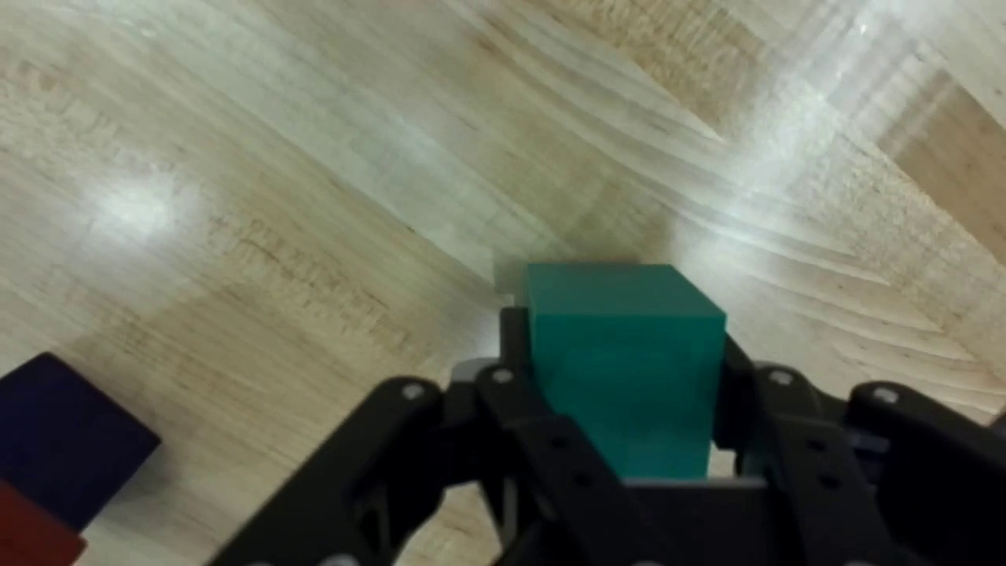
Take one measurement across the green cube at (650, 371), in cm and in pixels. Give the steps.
Real size ≈ 4.5 cm
Endpoints: (534, 371), (720, 371)
Size in the image = 720 - 534 = 186 px
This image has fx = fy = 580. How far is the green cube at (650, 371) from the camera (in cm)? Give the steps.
Distance from the camera = focal length * real size / size in the image = 580 * 4.5 / 186 = 14.0 cm
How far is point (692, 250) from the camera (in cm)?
18.2
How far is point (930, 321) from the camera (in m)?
0.19
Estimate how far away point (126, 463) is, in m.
0.19
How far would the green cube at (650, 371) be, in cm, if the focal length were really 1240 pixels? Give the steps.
Distance from the camera = focal length * real size / size in the image = 1240 * 4.5 / 186 = 30.0 cm
